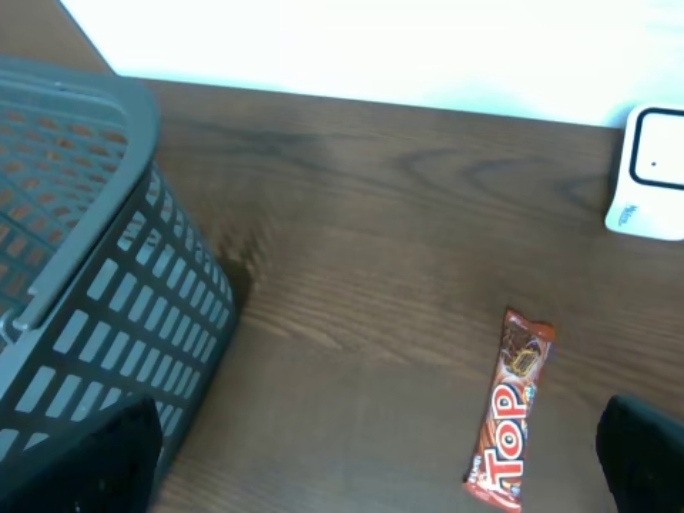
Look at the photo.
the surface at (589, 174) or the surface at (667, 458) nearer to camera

The surface at (667, 458)

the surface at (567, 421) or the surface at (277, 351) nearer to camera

The surface at (567, 421)

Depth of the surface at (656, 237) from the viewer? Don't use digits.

Four hundred seventy-nine millimetres

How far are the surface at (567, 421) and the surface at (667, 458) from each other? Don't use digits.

Four hundred five millimetres

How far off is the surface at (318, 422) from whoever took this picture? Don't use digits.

Four hundred seventy millimetres

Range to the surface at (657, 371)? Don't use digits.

Four hundred twenty-five millimetres

